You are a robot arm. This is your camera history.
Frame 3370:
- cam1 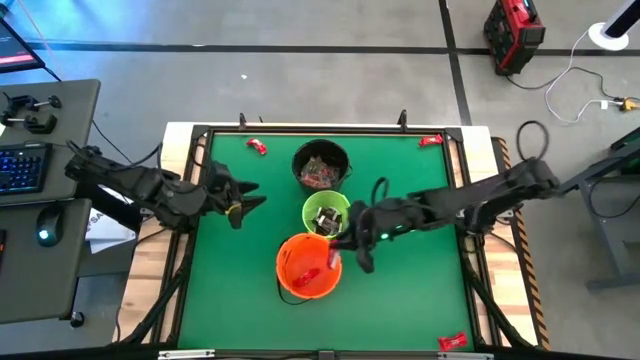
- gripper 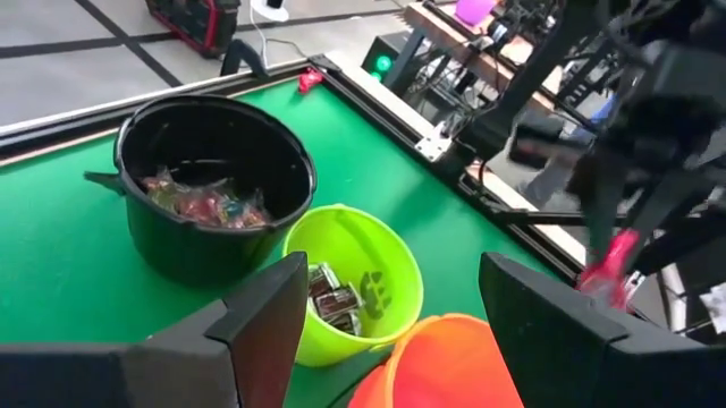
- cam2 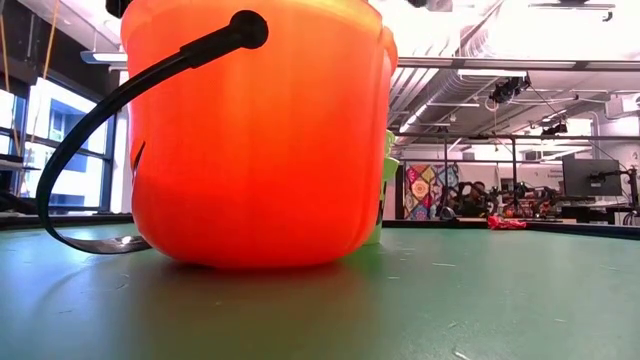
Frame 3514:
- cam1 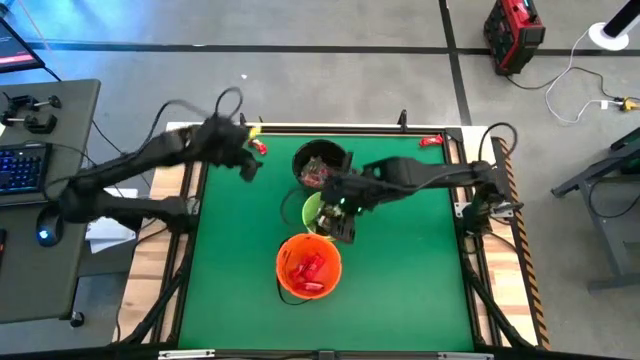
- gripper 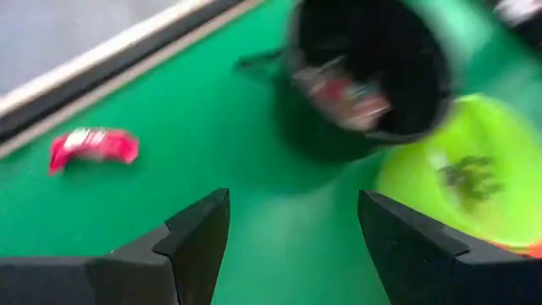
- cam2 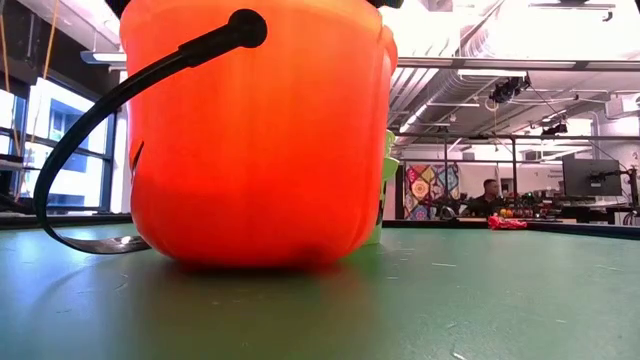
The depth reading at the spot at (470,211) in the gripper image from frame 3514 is 34cm.
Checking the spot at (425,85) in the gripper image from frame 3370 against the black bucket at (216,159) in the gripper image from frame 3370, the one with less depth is the black bucket at (216,159) in the gripper image from frame 3370.
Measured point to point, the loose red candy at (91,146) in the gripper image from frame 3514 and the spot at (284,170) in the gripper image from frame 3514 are 21cm apart.
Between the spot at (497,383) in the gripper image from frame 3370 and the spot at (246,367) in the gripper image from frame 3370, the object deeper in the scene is the spot at (497,383) in the gripper image from frame 3370.
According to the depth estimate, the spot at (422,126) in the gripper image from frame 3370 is 85cm from the camera.
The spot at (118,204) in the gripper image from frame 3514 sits 28cm from the camera.
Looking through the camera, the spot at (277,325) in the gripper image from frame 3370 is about 8cm away.
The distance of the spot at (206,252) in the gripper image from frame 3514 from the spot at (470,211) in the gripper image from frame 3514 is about 37cm.
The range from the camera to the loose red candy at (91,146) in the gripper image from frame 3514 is 28cm.
